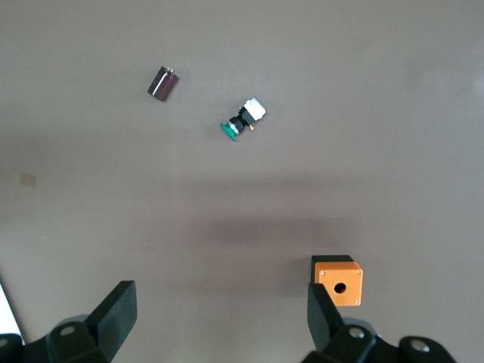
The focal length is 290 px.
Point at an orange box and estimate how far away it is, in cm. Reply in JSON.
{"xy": [342, 276], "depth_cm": 51.6}
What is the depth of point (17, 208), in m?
0.560
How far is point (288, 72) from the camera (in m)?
0.510
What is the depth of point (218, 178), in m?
0.546
